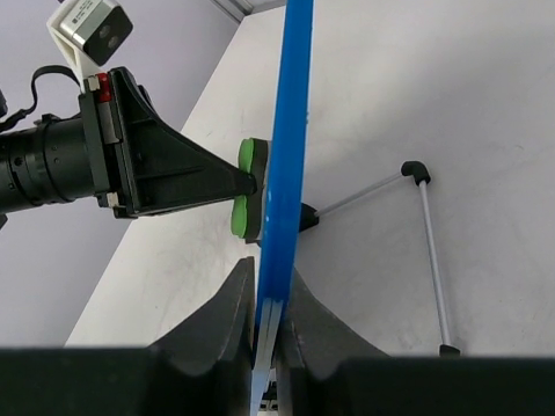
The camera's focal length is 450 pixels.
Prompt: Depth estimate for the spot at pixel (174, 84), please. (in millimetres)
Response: 749mm from the camera.

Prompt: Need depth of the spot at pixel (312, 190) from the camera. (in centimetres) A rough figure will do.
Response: The depth is 42cm.

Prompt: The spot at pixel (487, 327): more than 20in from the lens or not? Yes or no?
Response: no

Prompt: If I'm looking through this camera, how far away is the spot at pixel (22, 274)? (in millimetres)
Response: Maybe 685mm.

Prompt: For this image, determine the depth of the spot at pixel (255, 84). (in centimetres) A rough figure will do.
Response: It's 60cm away.

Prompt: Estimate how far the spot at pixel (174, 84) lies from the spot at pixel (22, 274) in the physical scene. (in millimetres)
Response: Roughly 386mm in a straight line.

